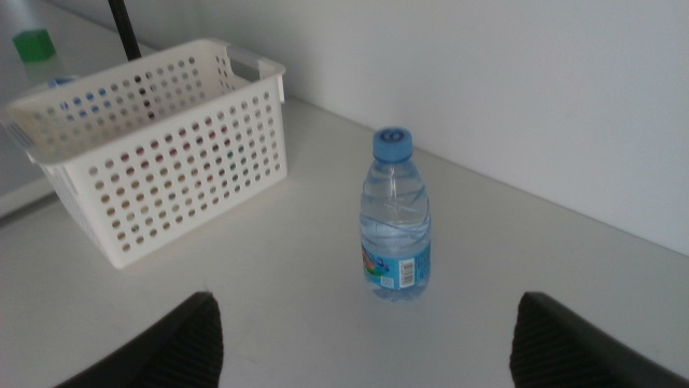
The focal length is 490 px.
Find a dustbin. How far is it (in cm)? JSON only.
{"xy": [162, 151], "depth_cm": 49.2}
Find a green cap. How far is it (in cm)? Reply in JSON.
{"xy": [34, 43], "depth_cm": 94.5}
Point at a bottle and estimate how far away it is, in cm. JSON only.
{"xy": [395, 216], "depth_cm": 40.6}
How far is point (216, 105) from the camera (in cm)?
51.1
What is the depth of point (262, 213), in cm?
59.9
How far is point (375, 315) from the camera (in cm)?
45.7
